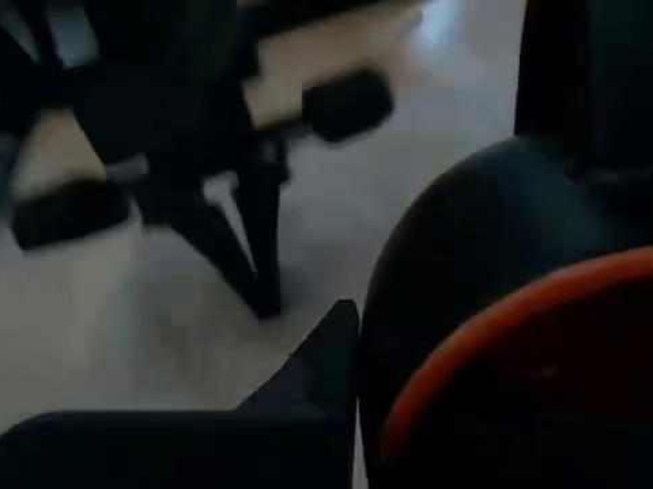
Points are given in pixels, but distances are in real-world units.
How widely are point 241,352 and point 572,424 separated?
200mm

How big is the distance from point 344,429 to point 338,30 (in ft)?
1.825

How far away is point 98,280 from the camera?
27.2cm

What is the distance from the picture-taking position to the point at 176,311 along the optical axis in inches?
9.65

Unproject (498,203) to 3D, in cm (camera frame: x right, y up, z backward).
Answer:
(2.7, 0.7, -6.9)

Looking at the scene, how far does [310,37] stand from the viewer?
514 millimetres

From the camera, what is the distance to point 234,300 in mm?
246

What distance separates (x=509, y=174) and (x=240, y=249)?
0.559 ft

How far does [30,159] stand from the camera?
40.0cm

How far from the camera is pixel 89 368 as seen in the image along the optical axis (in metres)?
0.224

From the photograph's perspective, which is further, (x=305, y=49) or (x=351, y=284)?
(x=305, y=49)

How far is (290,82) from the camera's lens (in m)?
0.440

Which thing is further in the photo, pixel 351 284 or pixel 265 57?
pixel 265 57

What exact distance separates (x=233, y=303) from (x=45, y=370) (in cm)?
10.2

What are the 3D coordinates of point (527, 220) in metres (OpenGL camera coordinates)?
(0.029, 0.003, -0.063)

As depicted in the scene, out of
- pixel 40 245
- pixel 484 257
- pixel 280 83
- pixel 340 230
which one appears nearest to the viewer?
pixel 484 257

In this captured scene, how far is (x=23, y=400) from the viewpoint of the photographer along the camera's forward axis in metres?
0.216
